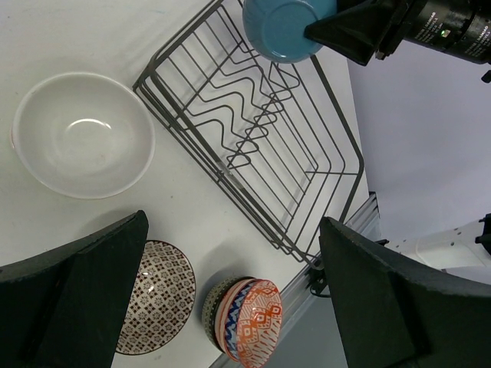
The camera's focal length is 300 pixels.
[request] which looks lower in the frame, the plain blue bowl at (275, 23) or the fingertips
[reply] the fingertips
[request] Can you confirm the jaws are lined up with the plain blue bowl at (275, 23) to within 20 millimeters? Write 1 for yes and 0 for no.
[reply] 0
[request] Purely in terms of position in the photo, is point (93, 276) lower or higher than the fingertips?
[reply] lower
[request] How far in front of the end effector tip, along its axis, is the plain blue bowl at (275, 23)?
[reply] 0.283 meters
